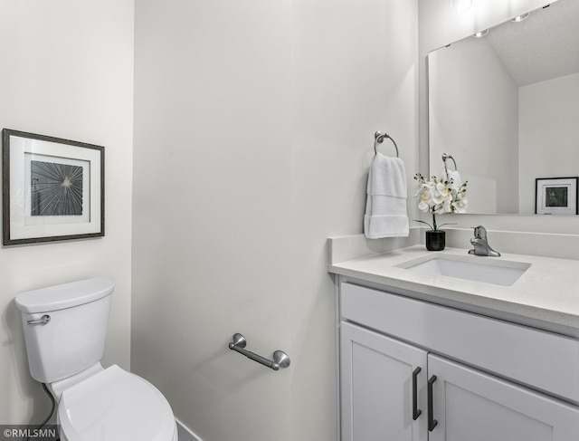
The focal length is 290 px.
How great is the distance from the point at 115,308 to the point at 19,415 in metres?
0.55

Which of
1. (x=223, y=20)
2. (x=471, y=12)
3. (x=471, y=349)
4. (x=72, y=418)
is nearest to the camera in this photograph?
(x=471, y=349)

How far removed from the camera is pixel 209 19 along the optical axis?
123cm

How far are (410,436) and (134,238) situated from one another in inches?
63.7

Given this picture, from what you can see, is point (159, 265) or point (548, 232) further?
point (159, 265)

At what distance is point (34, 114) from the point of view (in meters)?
1.30

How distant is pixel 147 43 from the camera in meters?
1.58

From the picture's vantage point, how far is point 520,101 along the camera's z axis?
4.21 ft

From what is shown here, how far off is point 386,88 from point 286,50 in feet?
2.08

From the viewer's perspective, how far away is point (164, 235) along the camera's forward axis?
150cm

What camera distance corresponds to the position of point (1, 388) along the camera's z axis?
48.8 inches

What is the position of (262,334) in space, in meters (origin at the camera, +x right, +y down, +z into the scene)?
(-0.10, 0.42, 1.05)

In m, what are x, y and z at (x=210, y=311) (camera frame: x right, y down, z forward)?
(-0.34, 0.40, 1.25)

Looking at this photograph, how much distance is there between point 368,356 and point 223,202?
79 centimetres

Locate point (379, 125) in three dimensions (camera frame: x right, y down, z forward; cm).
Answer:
(41, -43, 132)

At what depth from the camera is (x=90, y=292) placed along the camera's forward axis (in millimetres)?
1271

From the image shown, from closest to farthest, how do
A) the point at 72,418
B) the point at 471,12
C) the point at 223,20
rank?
the point at 72,418 < the point at 223,20 < the point at 471,12

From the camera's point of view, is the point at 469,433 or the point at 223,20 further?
the point at 223,20

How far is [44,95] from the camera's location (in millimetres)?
1328

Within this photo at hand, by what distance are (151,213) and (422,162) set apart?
1.52m

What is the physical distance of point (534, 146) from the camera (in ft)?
4.11

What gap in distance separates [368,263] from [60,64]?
66.3 inches

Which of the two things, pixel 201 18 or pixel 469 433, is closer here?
pixel 469 433
